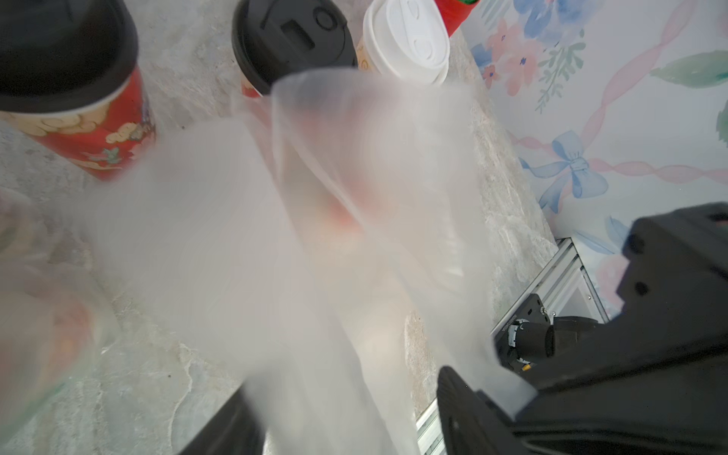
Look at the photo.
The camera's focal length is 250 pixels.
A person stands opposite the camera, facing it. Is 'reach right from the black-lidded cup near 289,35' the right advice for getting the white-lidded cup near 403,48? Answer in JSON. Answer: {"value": "no"}
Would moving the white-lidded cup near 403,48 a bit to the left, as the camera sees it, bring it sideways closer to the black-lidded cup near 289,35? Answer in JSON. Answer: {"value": "yes"}
